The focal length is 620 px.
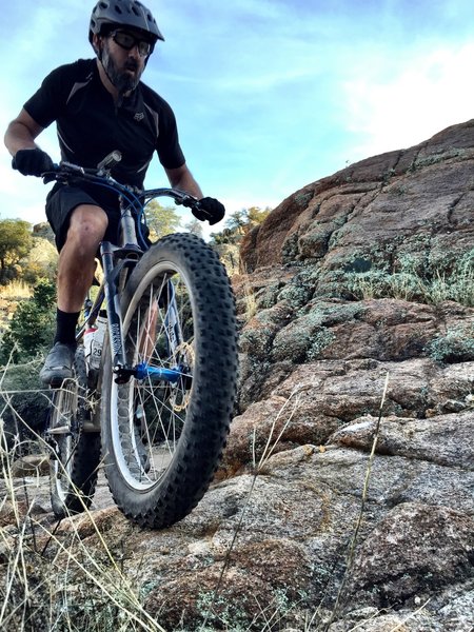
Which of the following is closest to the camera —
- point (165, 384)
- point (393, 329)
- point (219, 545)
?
point (219, 545)

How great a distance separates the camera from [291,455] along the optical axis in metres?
3.00

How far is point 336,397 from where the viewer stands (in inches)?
143

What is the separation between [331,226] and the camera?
890cm

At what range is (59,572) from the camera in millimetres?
1683

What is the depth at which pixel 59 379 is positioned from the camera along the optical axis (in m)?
3.35

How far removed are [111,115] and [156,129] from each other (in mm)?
339

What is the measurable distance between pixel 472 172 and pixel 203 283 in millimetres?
7523

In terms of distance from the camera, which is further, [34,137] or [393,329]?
[393,329]

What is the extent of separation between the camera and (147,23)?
3.40 metres

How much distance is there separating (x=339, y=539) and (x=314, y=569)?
0.20 metres

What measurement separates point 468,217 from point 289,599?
633 cm

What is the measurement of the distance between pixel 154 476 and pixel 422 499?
1485 mm

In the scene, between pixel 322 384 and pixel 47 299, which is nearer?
pixel 322 384

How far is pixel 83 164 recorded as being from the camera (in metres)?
3.80

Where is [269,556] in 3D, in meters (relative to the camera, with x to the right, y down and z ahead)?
(0.10, 0.73, 1.87)

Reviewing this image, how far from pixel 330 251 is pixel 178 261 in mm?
5505

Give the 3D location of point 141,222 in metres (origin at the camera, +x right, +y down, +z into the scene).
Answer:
(-0.52, -0.51, 3.36)

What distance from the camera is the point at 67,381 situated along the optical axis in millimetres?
3721

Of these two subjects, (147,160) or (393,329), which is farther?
(393,329)

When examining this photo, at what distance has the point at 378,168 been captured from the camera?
35.5ft

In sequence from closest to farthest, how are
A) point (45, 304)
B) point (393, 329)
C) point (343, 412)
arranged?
1. point (343, 412)
2. point (393, 329)
3. point (45, 304)

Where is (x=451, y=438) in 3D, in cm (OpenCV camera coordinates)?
(96, 55, 277)
